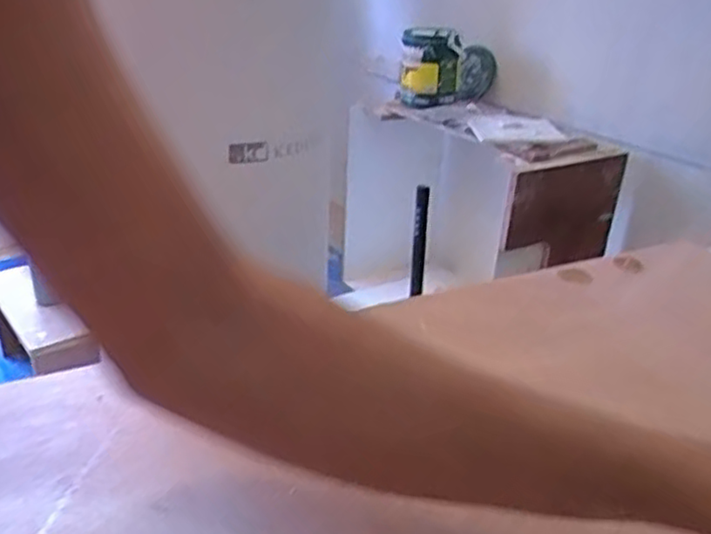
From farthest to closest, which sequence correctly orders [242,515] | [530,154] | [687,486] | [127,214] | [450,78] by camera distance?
[450,78], [530,154], [242,515], [127,214], [687,486]

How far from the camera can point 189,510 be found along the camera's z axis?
366 millimetres

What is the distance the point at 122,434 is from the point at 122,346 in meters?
0.121

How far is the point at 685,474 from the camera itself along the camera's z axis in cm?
28.1

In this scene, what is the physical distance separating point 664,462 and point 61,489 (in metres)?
0.309

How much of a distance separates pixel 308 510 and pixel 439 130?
1.331 metres

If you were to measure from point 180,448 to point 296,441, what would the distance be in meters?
0.117

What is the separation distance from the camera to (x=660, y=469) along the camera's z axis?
284 mm

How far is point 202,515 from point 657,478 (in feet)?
0.735

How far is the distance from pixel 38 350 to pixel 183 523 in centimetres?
117.2

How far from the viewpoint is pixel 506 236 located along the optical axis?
1.428 metres

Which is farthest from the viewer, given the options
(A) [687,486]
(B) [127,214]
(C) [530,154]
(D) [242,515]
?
(C) [530,154]

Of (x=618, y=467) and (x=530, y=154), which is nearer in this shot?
(x=618, y=467)

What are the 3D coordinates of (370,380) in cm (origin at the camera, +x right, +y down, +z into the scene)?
(0.7, 5.2, 31.6)

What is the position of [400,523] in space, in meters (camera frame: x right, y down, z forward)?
(0.023, 0.134, 0.361)

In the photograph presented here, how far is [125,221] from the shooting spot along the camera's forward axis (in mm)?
310

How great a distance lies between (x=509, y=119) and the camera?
1.555m

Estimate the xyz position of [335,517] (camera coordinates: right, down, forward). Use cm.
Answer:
(-1.1, 13.3, 36.8)

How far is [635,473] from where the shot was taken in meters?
0.288

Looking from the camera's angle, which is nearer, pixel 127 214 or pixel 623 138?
pixel 127 214

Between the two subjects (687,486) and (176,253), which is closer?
(687,486)

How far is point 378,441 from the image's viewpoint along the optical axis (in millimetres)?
318

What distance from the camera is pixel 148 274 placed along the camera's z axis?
32.0 centimetres
